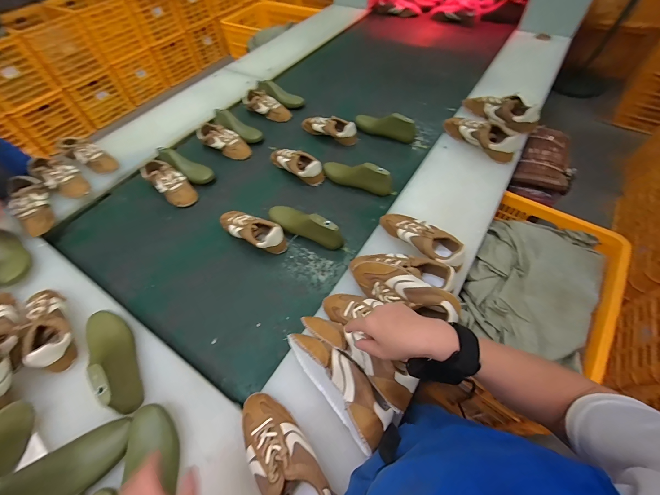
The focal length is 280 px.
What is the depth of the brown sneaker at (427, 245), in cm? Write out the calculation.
Opposite edges: (381, 216), (463, 258)
Actual size across the view ≈ 22.3 cm
Size in the image = √((463 - 381)² + (258 - 216)²) = 92 px
Distance = focal length × actual size / size in the image = 280 × 22.3 / 92 = 67.9 cm
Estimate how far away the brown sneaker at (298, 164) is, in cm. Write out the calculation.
Opposite edges: (273, 150), (324, 179)
Actual size across the view ≈ 19.3 cm
Size in the image = √((324 - 273)² + (179 - 150)²) = 59 px
Distance = focal length × actual size / size in the image = 280 × 19.3 / 59 = 91.6 cm
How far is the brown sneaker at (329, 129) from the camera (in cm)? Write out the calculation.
Opposite edges: (302, 121), (357, 139)
Actual size across the view ≈ 21.4 cm
Size in the image = √((357 - 302)² + (139 - 121)²) = 58 px
Distance = focal length × actual size / size in the image = 280 × 21.4 / 58 = 103.3 cm
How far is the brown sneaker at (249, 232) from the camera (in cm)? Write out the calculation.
Opposite edges: (220, 216), (287, 245)
Actual size across the view ≈ 20.5 cm
Size in the image = √((287 - 220)² + (245 - 216)²) = 73 px
Distance = focal length × actual size / size in the image = 280 × 20.5 / 73 = 78.6 cm
